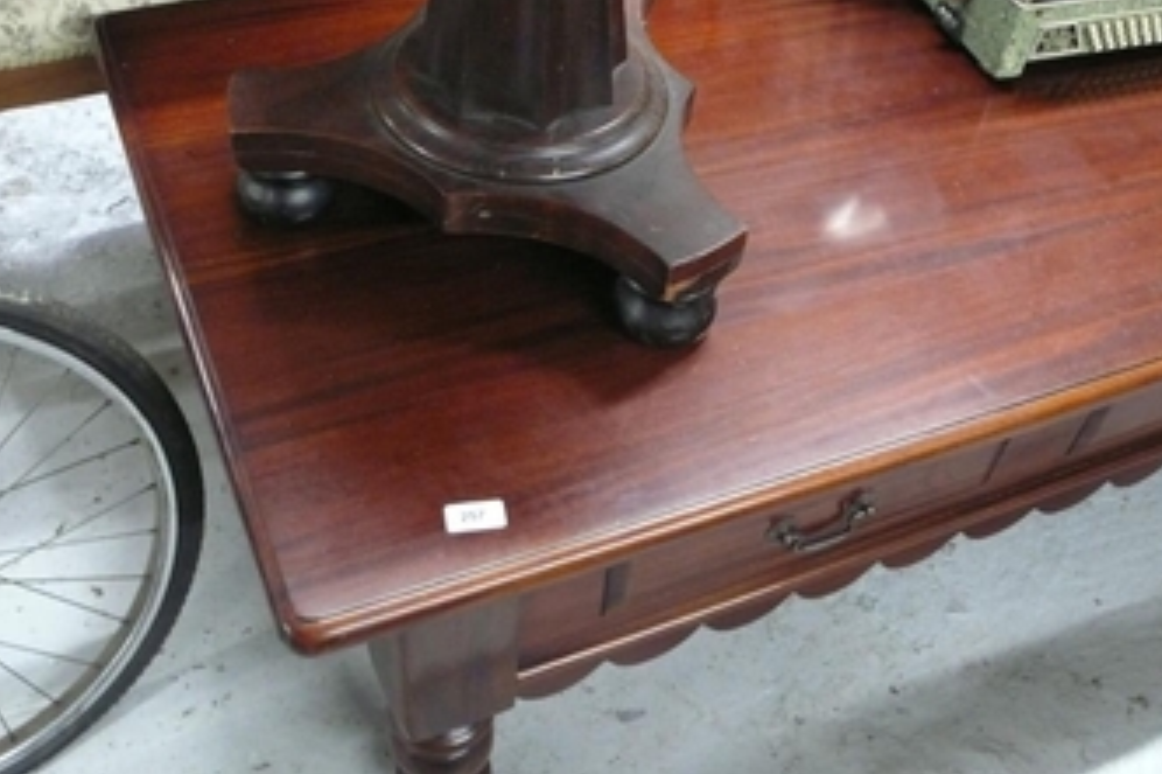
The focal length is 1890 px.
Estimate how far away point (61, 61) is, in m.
1.93
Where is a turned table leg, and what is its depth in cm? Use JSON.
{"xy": [446, 702], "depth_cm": 168.0}
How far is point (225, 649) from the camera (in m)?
2.02
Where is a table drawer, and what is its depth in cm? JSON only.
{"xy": [943, 495], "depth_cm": 184.0}
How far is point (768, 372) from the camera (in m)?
1.61
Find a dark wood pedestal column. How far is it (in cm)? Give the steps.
Position in the image: (512, 120)
Endpoints: (239, 71), (740, 225)
Size in pixels = √((740 − 239)² + (225 − 71)²) = 524 px
Physical size ≈ 43.5 cm
Depth = focal length × physical size / size in pixels = 1890 × 43.5 / 524 = 156.9 cm
